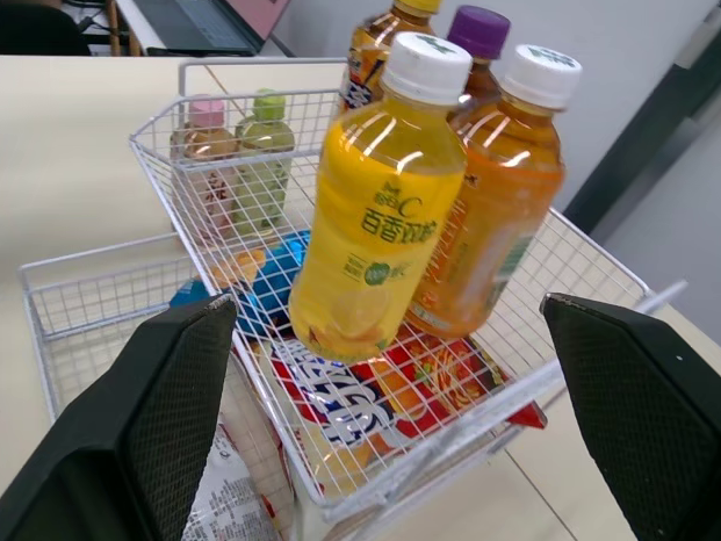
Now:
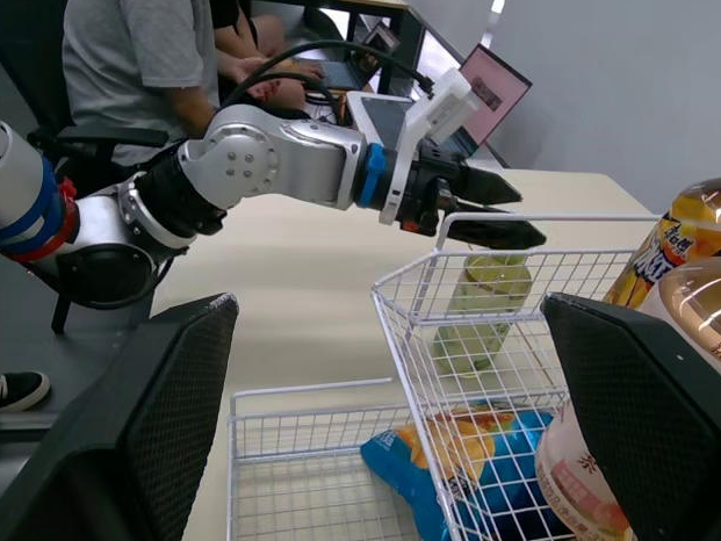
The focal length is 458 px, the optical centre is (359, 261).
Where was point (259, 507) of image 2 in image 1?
[78, 368]
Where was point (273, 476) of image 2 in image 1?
[88, 342]
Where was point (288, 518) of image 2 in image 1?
hidden
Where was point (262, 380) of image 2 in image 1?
[59, 267]
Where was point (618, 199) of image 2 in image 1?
hidden
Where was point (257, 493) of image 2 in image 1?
[74, 358]
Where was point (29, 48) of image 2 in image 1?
out of view
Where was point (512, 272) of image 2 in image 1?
[273, 128]
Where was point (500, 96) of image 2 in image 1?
out of view
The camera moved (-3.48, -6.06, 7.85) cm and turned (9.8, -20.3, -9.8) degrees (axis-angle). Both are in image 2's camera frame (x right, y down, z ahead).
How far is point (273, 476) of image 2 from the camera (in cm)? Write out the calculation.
Match in image 1: (88, 342)
Lens distortion: small
With the camera's turn undone = (88, 342) rotated by (-9.8, 20.3, 9.8) degrees = (255, 379)
Shift in y = 379 − 476 = -97 px
Pixels from centre = 379 − 261 = 118 px
Depth = (focal length × move down − pixels from centre × move ahead) ÷ shift = (458 × (-6.06) − 118 × 7.85) ÷ (-97) = (-2775.48 − 926.3) ÷ (-97) = -3701.78 ÷ (-97) = 38.2 cm
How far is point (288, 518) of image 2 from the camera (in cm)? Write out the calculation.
Match in image 1: hidden, so can't triangulate
Estimated depth ≈ 35.2 cm
